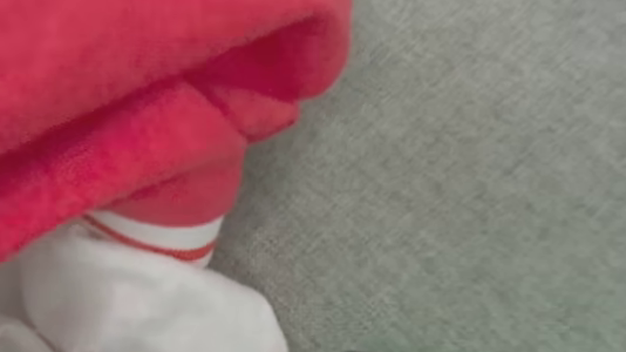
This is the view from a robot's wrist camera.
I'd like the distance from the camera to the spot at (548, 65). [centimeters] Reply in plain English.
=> Relative to the camera, the spot at (548, 65) sits at a depth of 16.9 cm.
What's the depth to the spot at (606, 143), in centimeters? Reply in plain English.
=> In camera coordinates, the spot at (606, 143) has a depth of 15.8 cm.
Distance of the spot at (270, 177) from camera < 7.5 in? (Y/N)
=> Y.
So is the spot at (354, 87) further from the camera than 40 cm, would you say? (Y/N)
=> N.
